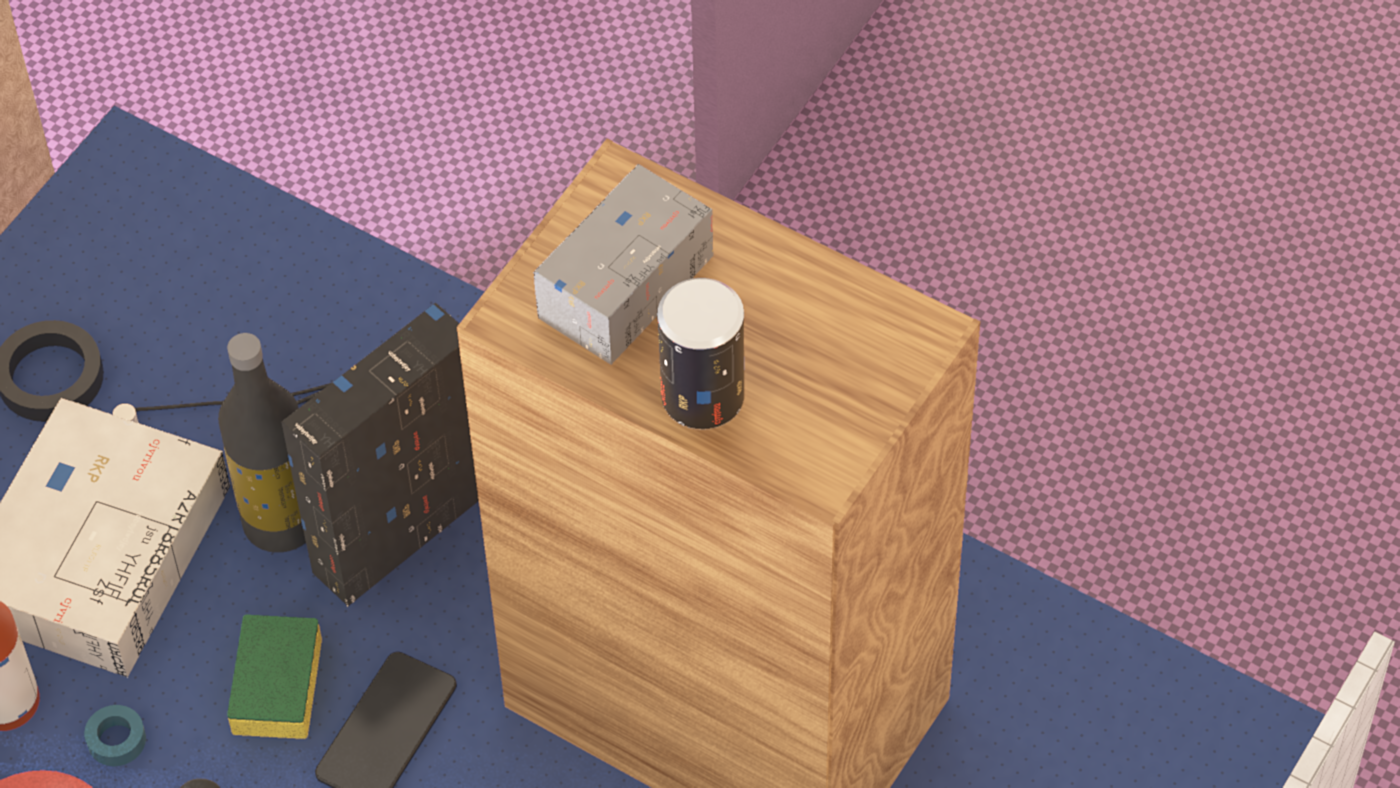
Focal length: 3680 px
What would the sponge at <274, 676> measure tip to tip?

0.12 m

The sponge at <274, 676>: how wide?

0.08 m

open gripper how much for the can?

0.06 m

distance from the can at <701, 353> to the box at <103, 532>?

0.93 m

